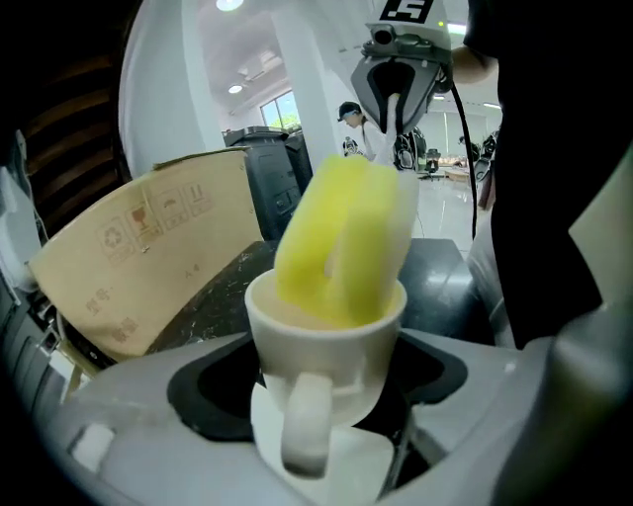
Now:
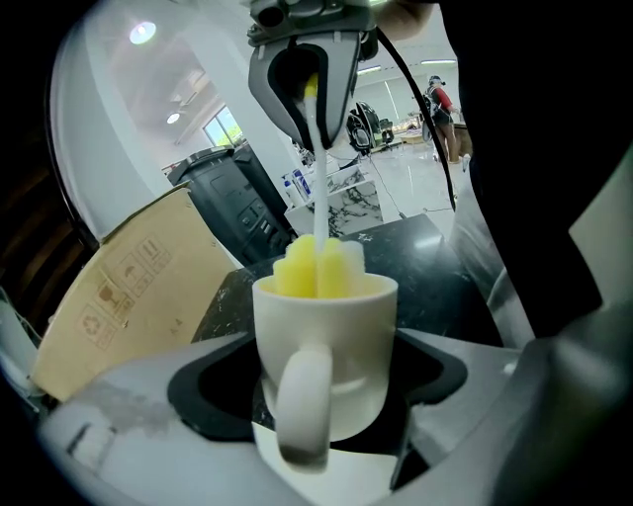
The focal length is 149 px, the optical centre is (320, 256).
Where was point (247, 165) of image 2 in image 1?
[295, 154]
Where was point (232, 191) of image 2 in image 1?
[275, 172]
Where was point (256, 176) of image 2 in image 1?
[300, 166]
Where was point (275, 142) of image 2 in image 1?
[328, 140]
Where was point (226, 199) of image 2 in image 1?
[268, 177]
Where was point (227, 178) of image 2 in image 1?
[275, 159]
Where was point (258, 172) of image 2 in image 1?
[303, 163]
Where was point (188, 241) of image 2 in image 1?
[231, 200]
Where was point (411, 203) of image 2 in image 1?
[437, 237]
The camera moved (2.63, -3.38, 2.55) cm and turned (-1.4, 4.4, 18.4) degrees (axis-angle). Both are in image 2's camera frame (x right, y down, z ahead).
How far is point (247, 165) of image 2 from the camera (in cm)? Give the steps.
Match in image 1: (295, 154)
Lens distortion: too large to triangulate
Depth by eye ≈ 106.9 cm
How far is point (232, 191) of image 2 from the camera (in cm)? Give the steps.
Match in image 1: (275, 172)
Lens distortion: too large to triangulate
Depth by eye ≈ 80.5 cm
